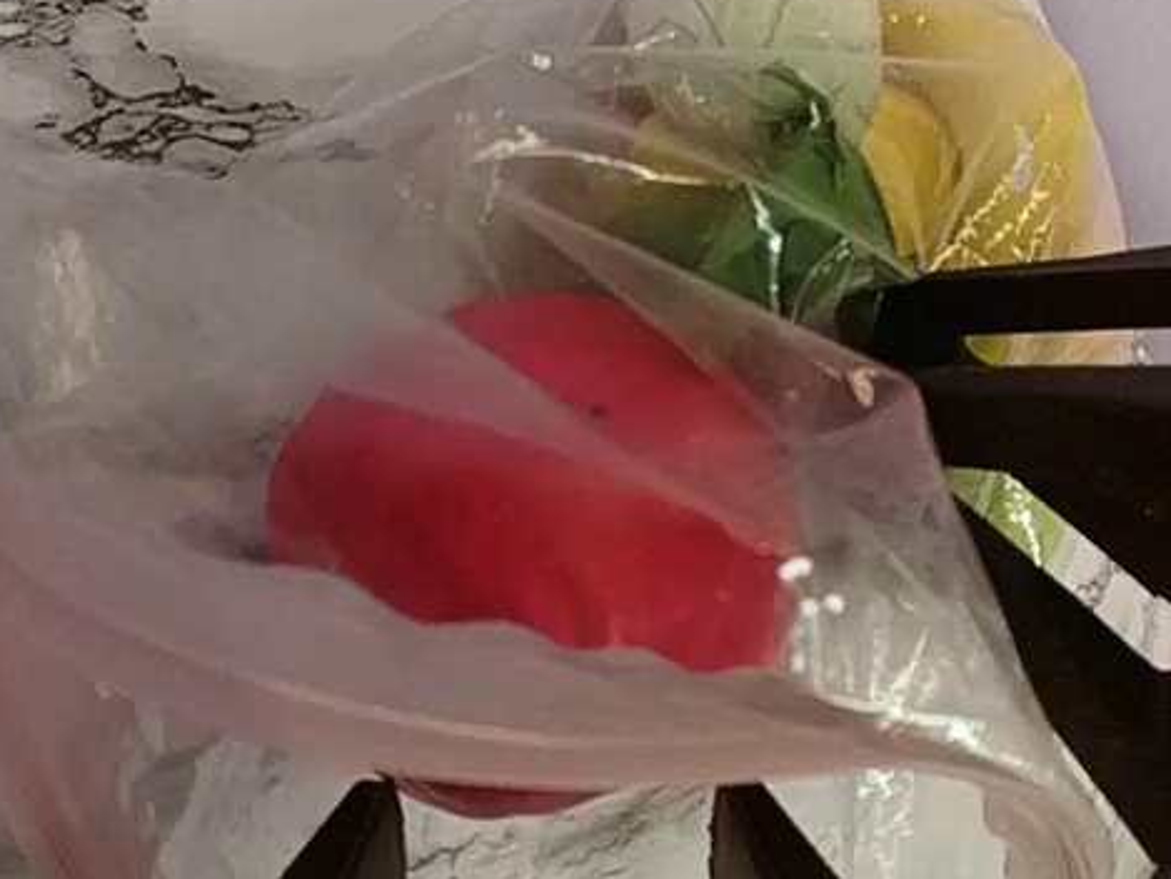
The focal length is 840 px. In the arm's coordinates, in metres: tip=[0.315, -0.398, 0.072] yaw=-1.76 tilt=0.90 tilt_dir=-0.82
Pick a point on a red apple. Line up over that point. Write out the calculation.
Red apple: pixel (465, 523)
Going straight down, the gripper lands at: (359, 747)
Offset right in the image ≈ -0.012 m (measured in the arm's xy plane; from this camera angle, the point appears right of the landing spot)
Offset up in the image ≈ 0.036 m
Image right, in the arm's axes = (cos(yaw), sin(yaw)) = (cos(-1.76), sin(-1.76)) = (-0.188, -0.982)
Image up, in the arm's axes = (-sin(yaw), cos(yaw)) = (0.982, -0.188)
Move = offset right × image right + offset up × image up = -0.012 × (-0.188, -0.982) + 0.036 × (0.982, -0.188) = (0.038, 0.005) m
Target = tip + move = (0.315, -0.398) + (0.038, 0.005) = (0.353, -0.393) m
Distance to move = √(0.038² + 0.005²) = 0.038 m
Lined up to begin with (within 0.02 m)? 0.038 ≥ 0.02, so no
